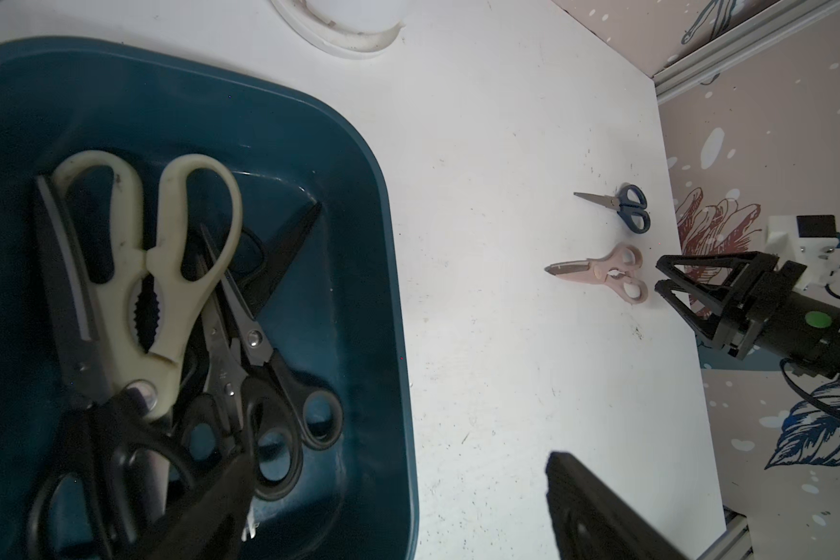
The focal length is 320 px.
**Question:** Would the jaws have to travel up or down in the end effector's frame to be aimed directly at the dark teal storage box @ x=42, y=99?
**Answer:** up

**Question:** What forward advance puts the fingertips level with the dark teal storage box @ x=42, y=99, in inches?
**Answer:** 3.1 in

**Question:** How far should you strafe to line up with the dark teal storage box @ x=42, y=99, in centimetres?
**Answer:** 13.9 cm left

